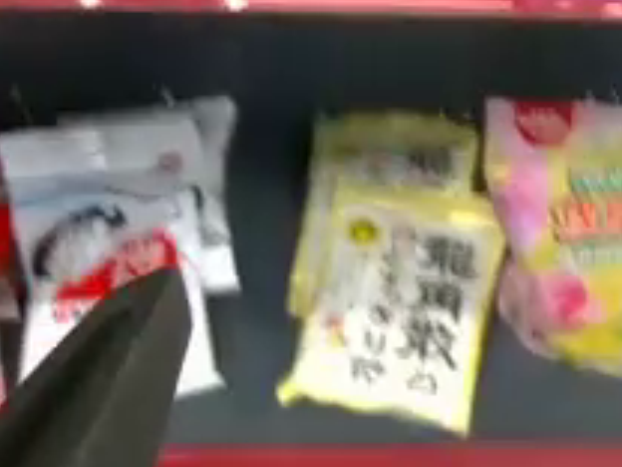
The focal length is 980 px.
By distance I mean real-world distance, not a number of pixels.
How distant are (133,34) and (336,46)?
0.154 meters

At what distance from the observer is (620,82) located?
0.782 m

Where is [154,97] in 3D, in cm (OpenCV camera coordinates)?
(-12.1, -10.8, 85.2)

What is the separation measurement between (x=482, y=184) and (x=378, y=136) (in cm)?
9.5

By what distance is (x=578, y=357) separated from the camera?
0.675 m

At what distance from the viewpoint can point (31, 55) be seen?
83.3 cm

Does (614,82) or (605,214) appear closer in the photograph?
(605,214)

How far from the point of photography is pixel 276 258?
2.523ft

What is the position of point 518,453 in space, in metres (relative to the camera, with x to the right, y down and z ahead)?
(0.145, 0.153, 0.662)

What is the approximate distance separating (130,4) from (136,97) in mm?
504

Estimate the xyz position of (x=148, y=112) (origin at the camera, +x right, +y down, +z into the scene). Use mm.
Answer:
(-120, -91, 814)

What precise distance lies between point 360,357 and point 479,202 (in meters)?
0.166

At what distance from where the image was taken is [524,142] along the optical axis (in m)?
0.592

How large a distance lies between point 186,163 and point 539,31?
285 mm

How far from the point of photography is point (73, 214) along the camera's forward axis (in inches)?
29.45

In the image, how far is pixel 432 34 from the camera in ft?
2.522

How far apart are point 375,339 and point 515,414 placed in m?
0.112

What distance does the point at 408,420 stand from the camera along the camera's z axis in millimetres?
673

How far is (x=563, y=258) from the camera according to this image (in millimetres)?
626
